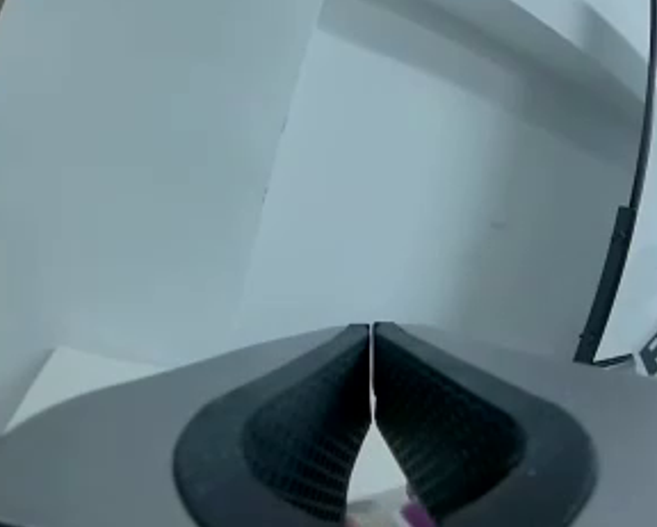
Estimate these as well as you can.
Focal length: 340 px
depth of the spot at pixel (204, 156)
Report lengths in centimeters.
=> 40.2 centimeters.
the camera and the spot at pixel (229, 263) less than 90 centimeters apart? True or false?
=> True.
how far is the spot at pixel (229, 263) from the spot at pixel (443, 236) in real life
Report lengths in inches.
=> 19.4 inches.
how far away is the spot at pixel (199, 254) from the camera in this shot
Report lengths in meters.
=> 0.443 meters.
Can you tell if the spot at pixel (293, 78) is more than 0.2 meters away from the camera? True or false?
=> True.
